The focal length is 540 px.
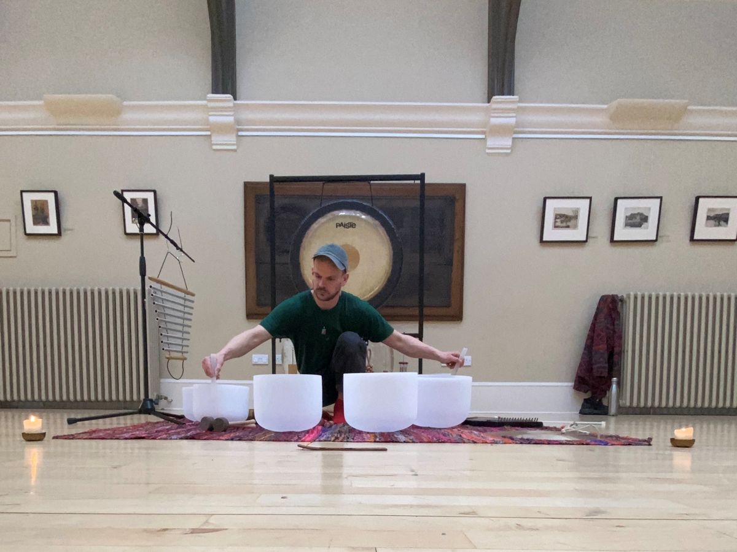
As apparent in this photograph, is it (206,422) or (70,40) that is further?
(70,40)

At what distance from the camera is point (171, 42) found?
11.7 feet

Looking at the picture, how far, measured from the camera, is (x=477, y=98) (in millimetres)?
3582

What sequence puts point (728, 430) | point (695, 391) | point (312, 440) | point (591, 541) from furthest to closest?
1. point (695, 391)
2. point (728, 430)
3. point (312, 440)
4. point (591, 541)

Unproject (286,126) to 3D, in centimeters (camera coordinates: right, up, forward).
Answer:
(-54, 98, 354)

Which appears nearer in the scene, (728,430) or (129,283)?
(728,430)

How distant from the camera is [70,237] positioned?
11.6 ft

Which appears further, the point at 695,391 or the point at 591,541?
the point at 695,391

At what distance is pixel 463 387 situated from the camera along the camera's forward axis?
1937mm

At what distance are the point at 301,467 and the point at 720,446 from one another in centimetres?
159

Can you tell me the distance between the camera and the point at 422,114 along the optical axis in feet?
11.6

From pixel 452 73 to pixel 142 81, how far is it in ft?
6.73

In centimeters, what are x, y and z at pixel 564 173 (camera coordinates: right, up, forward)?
(129, 67, 356)

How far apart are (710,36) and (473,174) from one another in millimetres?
1862

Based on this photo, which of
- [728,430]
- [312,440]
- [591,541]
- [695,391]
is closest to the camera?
[591,541]

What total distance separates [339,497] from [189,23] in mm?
3455

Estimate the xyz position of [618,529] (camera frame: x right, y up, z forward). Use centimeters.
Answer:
(40, -41, 87)

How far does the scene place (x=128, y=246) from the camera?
353cm

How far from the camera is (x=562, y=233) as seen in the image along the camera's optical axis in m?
3.54

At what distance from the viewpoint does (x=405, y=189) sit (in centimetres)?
349

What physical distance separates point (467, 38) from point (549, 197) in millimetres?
1188

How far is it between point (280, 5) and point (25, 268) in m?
2.42

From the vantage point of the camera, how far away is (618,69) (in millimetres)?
3613
